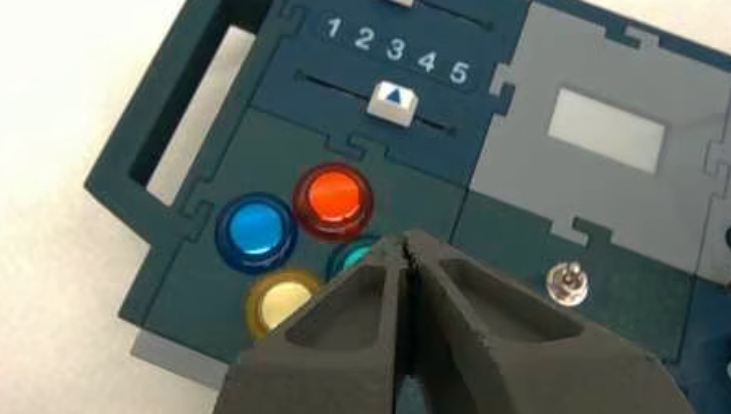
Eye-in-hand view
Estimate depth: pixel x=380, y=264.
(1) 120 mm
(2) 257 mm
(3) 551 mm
1
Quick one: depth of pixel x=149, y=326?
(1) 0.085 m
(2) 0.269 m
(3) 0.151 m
2
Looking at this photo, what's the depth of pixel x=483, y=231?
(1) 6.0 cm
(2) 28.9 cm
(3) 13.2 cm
2
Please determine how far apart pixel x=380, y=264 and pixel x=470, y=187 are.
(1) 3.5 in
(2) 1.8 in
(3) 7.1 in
3
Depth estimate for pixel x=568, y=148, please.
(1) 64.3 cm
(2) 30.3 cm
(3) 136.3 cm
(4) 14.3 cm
2
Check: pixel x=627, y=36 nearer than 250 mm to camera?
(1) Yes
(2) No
2
